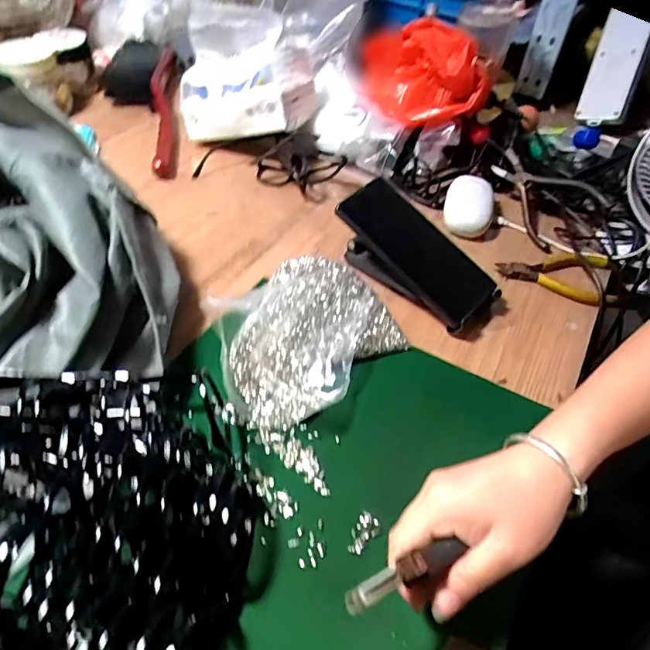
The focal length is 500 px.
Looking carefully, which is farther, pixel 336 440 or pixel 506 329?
pixel 506 329

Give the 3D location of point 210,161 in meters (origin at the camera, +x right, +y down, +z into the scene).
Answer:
(-0.148, -0.211, 0.646)

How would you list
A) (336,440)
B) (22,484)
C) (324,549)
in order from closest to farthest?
1. (22,484)
2. (324,549)
3. (336,440)

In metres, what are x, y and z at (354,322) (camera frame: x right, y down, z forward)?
(0.027, -0.002, 0.447)

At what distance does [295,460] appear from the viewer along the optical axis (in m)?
0.377

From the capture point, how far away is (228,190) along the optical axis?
24.53 inches

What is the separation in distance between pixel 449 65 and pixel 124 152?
447mm

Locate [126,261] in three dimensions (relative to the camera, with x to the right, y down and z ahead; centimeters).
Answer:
(-16.1, -5.2, 40.6)

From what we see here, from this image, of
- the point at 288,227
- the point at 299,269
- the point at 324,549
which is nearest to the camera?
the point at 324,549

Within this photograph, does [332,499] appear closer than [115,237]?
Yes

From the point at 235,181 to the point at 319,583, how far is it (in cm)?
47.6

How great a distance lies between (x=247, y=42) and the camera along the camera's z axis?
2.005 ft

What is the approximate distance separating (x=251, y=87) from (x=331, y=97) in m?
0.126

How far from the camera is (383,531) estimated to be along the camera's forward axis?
34.4cm

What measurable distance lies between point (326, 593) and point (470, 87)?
1.939 ft

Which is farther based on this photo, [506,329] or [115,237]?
[506,329]

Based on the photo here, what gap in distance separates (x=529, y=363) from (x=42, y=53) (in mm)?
749

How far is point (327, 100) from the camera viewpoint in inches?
26.86

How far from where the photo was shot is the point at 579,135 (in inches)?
25.50

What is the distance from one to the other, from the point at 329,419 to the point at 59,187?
0.943 ft

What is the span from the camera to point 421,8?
96.3 cm

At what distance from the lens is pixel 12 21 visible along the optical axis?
0.765 meters

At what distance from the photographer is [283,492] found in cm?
35.9
